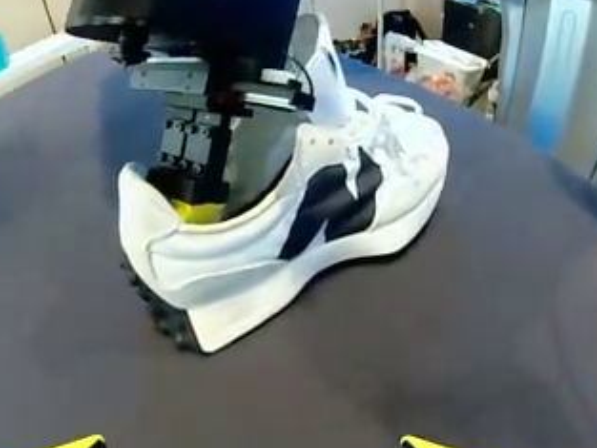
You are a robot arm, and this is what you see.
distance camera pixel column 233, row 391
Tell me briefly. -> Maybe 233 mm.
camera to pixel column 189, row 407 distance pls
Tell me briefly. -> About 225 mm.
depth of pixel column 561, row 300
Answer in a sentence. -> The depth is 276 mm.
Is pixel column 447, row 71 more in the foreground than pixel column 548, row 374? -> Nope
